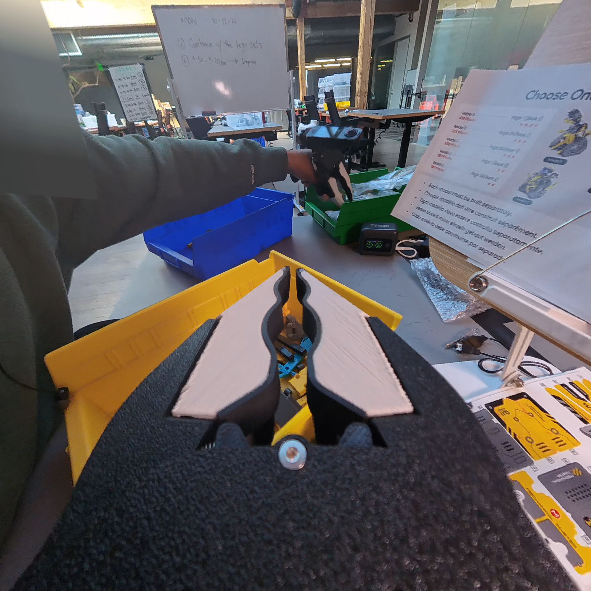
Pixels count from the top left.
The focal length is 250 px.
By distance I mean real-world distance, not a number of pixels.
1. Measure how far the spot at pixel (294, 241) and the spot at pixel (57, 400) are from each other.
0.50 m.
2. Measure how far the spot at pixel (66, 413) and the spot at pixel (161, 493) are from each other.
0.29 m.
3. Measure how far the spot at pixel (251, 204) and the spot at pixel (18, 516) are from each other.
0.66 m.
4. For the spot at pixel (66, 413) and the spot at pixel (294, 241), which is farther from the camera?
The spot at pixel (294, 241).
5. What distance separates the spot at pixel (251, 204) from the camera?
0.69 m.
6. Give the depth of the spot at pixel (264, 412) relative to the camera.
0.07 m.
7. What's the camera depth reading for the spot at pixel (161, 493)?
0.05 m.
